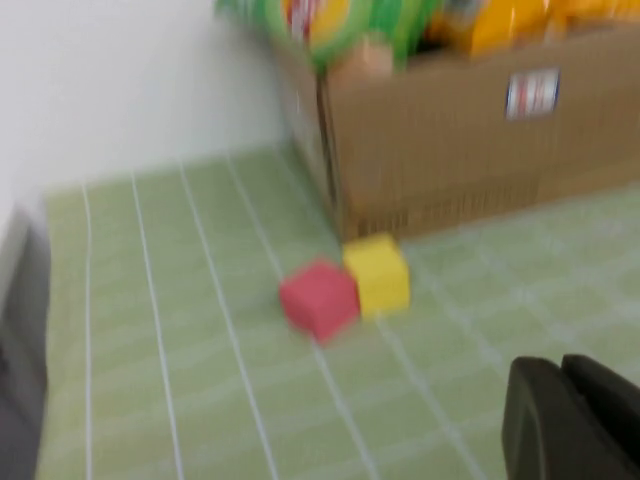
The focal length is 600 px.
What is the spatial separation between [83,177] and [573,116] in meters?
0.472

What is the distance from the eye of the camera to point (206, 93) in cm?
63.7

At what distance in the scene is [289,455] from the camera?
33.1 centimetres

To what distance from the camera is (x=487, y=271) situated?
0.427 metres

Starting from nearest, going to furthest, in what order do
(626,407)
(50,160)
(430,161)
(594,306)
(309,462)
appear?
1. (626,407)
2. (309,462)
3. (594,306)
4. (430,161)
5. (50,160)

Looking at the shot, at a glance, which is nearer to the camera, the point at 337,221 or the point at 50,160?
the point at 337,221

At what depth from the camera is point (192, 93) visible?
0.634 m

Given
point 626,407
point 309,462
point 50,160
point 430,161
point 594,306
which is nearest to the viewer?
point 626,407

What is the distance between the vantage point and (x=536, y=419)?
90 millimetres

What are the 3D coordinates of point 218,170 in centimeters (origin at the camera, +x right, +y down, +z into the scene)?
(-9.7, -7.7, 59.7)

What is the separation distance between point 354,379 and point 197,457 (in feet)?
0.330

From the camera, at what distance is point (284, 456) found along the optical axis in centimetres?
33.1

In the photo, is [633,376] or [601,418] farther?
[633,376]

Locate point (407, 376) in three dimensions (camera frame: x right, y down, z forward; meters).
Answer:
(0.055, 0.077, 0.363)

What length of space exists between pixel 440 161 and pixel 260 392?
0.218 metres

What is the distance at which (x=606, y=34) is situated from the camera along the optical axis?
41.8 centimetres

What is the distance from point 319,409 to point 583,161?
29.8 cm

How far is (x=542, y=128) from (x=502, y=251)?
0.100 m

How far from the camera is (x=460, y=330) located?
0.387 m

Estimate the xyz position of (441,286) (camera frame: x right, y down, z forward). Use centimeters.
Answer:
(8.7, 2.7, 42.1)

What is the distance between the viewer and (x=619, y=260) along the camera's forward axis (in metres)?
0.419

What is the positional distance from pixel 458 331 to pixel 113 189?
1.224 feet

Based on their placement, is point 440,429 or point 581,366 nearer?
point 581,366
